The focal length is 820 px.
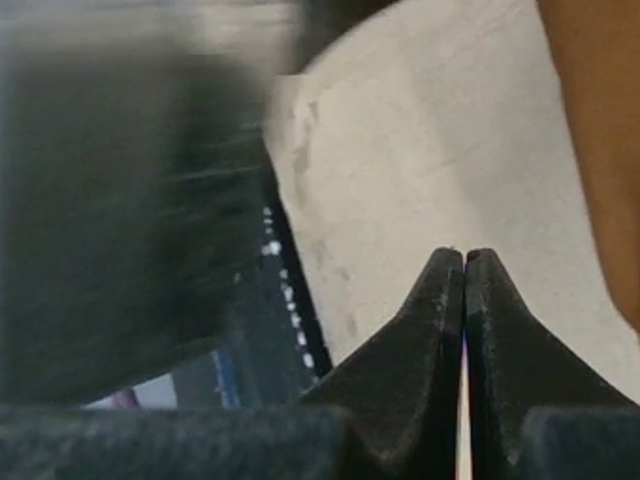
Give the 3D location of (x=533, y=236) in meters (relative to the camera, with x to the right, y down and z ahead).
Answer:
(0.060, -0.001, 0.223)

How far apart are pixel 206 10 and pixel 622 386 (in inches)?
6.67

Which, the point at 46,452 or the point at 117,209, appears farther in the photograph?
the point at 117,209

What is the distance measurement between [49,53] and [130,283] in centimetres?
2.1

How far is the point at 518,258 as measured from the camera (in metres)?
0.227

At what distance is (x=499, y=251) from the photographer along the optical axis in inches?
9.21

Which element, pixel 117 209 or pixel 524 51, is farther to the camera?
pixel 524 51

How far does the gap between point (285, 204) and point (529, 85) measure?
14.3cm

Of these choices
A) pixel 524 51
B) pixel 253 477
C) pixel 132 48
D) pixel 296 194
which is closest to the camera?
pixel 253 477

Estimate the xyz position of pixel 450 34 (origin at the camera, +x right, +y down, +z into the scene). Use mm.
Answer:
(42, -66, 257)

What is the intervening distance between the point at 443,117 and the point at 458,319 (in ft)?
0.528

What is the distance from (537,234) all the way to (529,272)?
1.1 cm

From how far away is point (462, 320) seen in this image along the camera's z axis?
107mm

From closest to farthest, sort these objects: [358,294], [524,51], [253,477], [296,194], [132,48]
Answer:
[253,477]
[132,48]
[524,51]
[358,294]
[296,194]

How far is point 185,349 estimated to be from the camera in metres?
0.076

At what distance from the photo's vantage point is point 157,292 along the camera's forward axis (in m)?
0.070

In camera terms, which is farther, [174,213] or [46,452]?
[174,213]

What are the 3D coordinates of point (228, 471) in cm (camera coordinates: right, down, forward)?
(-0.3, 0.9, 3.5)

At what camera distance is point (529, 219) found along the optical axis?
0.735 feet

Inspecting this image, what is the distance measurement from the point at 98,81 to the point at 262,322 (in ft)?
0.979

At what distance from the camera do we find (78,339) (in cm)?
6.8

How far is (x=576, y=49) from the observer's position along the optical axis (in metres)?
0.189

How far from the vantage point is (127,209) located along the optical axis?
63mm
